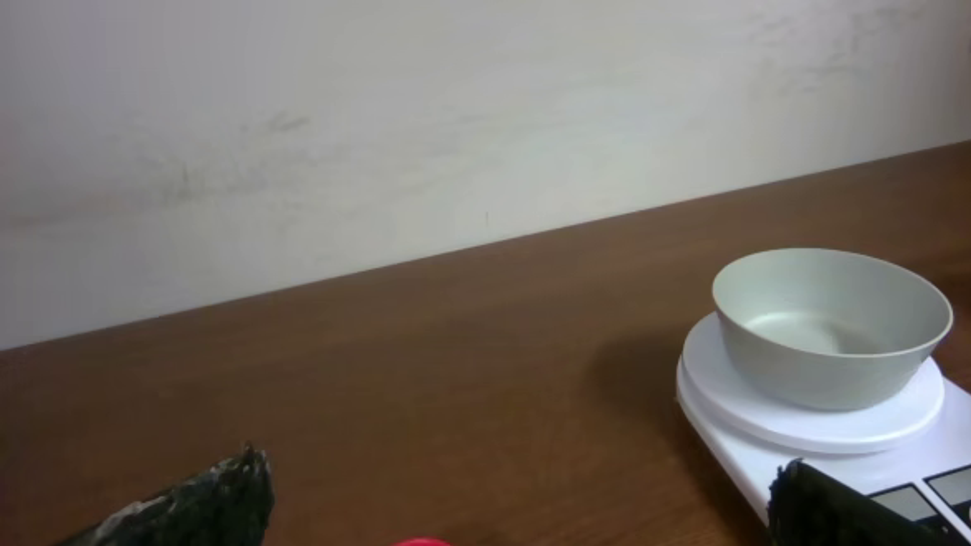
Which side should I shove the white scale at column 923, row 452 from, left or right, so it slides out of the frame across the closer side edge? -> Left
Does the left half of the photo contain less or more of the white bowl at column 836, row 321 than the right half? -> Less
